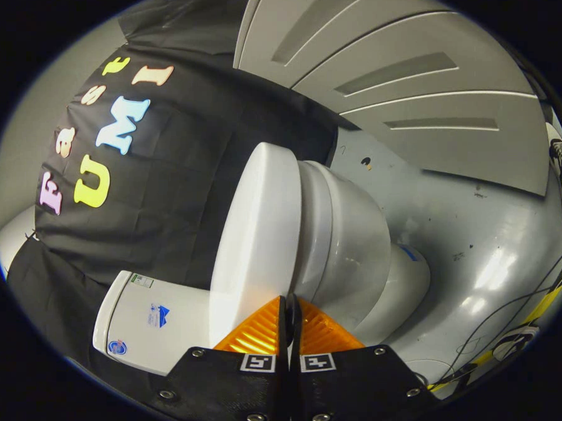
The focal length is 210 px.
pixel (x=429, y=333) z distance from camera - 0.24 m
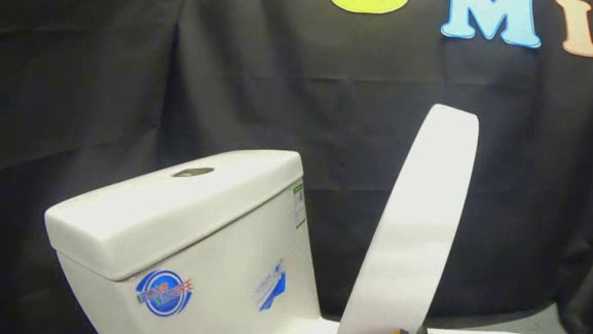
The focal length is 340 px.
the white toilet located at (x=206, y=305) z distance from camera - 0.25 m
